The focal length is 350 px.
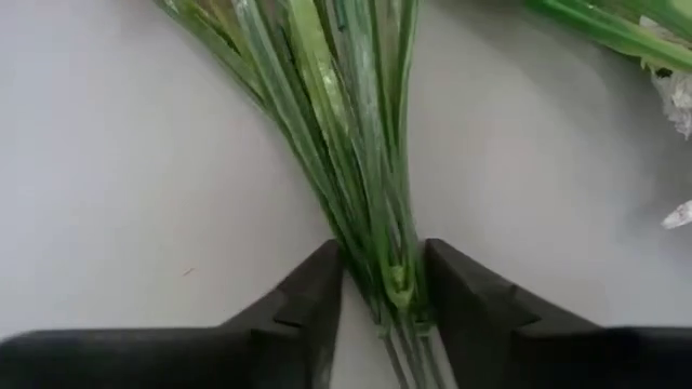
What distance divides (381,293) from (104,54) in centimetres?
12.0

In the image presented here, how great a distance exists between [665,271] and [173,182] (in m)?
0.154

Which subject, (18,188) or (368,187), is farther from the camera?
(18,188)

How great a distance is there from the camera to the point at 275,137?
0.366 ft

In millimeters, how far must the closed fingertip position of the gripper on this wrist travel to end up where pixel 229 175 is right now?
55

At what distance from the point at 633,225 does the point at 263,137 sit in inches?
4.59

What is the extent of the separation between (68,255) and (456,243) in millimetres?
126

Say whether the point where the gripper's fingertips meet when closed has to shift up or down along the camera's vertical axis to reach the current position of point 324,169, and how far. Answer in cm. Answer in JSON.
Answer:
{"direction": "up", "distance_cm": 2.6}

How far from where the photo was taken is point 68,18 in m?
0.118

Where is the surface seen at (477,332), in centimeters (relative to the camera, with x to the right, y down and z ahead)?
(2.6, 2.7, 7.0)

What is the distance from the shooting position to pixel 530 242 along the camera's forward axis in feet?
0.346

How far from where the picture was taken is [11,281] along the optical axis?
11.5 centimetres

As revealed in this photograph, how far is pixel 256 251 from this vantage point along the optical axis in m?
0.110

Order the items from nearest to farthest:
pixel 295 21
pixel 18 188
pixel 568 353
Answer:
pixel 568 353 → pixel 295 21 → pixel 18 188

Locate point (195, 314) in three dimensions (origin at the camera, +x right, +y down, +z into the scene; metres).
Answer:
(-0.049, 0.038, 0.110)

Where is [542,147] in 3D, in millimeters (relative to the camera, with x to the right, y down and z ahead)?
(59, -15, 107)

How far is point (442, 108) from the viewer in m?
0.108

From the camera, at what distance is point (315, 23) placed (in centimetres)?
9.4

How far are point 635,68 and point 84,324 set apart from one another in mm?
191

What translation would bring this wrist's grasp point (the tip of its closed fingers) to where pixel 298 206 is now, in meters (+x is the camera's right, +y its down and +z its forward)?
(-0.026, -0.015, 0.001)

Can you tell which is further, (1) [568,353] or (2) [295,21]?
(2) [295,21]

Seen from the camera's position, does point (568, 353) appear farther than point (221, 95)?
No

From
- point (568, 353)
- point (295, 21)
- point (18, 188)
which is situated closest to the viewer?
point (568, 353)

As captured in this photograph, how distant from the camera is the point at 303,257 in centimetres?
10.9

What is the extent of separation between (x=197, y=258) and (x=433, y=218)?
7.5 cm

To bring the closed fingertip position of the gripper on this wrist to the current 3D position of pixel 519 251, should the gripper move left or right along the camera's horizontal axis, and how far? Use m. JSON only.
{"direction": "right", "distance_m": 0.041}

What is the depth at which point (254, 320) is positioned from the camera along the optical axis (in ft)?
0.194
